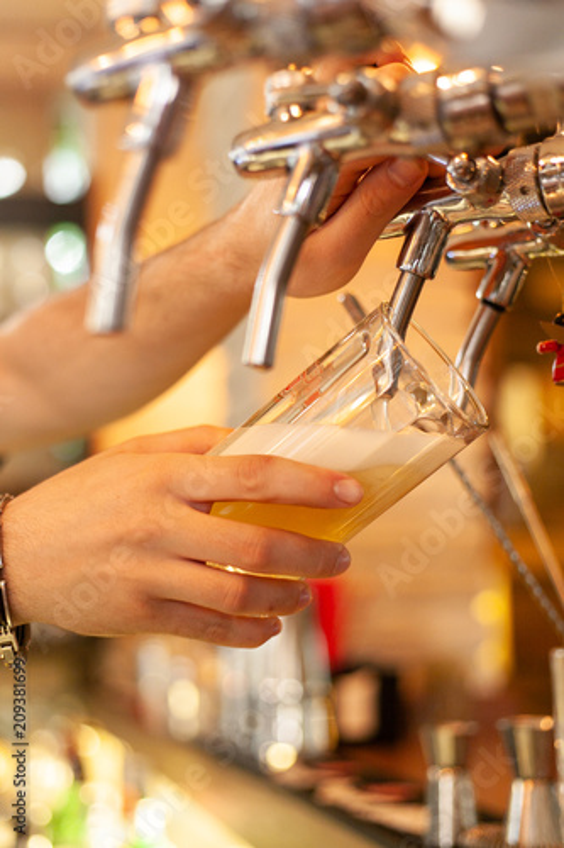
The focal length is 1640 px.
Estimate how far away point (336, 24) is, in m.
0.72
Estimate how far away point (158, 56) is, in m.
0.73
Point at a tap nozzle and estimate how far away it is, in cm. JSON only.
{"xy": [131, 200], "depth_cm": 72.2}
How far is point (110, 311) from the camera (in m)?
0.71
